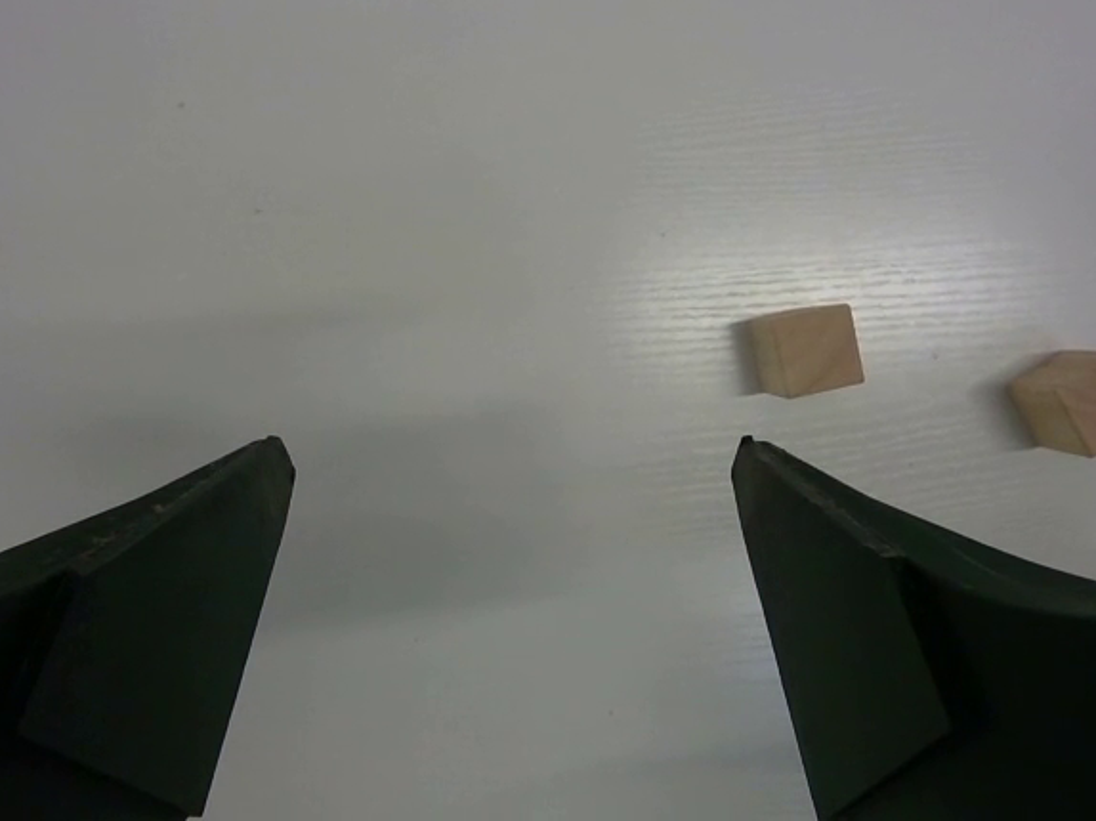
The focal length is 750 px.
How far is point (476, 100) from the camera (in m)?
0.29
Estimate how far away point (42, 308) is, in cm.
28.9
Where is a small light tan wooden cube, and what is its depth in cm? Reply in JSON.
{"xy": [808, 354], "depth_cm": 26.9}
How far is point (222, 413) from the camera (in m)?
0.29
